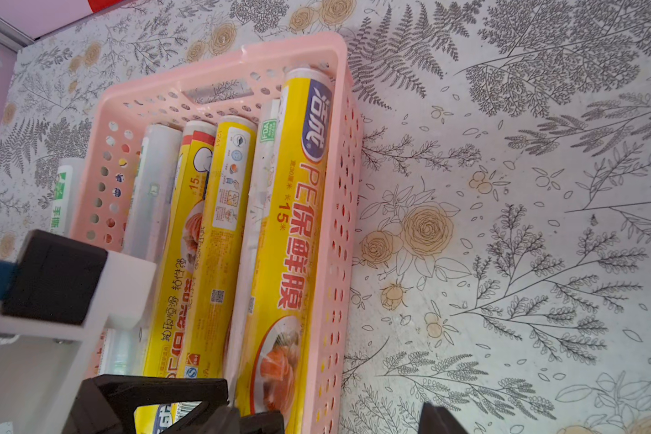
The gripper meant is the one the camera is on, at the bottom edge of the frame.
(1) Should the jaws be shifted right to match up with the pink basket seen at x=142, y=102?
Solution: Nope.
(2) I'm the arm. In my wrist camera, how far is the pink basket seen at x=142, y=102 above or below where I'm pointing? Answer in mm.
Solution: Up by 76 millimetres.
(3) How far should I advance the hand so its fingertips are level with the pink basket seen at x=142, y=102? Answer in mm.
Solution: About 263 millimetres.
